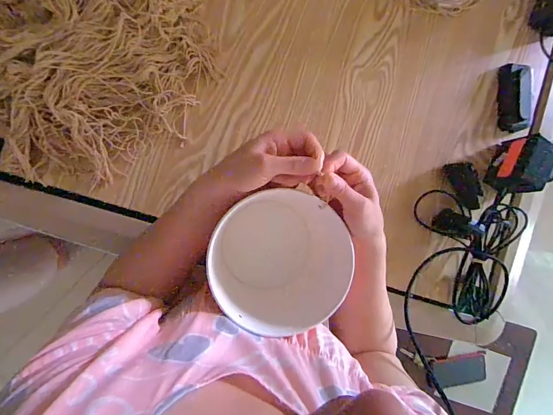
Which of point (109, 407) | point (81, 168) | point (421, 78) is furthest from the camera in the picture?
point (421, 78)

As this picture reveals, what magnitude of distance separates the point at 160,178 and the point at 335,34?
34.8cm

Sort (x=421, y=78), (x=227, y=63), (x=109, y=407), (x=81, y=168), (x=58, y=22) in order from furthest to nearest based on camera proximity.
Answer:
(x=421, y=78) → (x=227, y=63) → (x=81, y=168) → (x=58, y=22) → (x=109, y=407)

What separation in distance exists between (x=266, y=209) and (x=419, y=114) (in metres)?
0.295

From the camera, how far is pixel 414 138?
1.811 feet

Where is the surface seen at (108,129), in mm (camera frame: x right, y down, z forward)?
(-226, -105, 441)

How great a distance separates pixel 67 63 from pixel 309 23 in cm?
34.2

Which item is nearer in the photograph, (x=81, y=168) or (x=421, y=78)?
(x=81, y=168)

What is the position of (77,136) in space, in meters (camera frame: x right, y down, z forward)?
(-0.256, -0.091, 0.423)

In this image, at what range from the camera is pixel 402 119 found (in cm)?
54.9

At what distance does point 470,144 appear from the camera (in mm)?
576

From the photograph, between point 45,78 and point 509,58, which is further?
point 509,58

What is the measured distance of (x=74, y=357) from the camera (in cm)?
25.6

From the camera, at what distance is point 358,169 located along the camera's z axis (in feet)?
1.195

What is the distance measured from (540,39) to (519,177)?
0.825 ft

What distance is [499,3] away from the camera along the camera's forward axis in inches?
22.88

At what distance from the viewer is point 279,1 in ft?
1.663

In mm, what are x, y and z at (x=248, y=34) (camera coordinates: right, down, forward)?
(-43, -258, 498)

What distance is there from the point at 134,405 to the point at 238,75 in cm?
42.8

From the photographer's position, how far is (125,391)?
23.8 cm

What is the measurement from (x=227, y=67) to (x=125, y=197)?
0.783 ft

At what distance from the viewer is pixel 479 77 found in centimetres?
57.3

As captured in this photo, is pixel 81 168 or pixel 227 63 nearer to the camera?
pixel 81 168
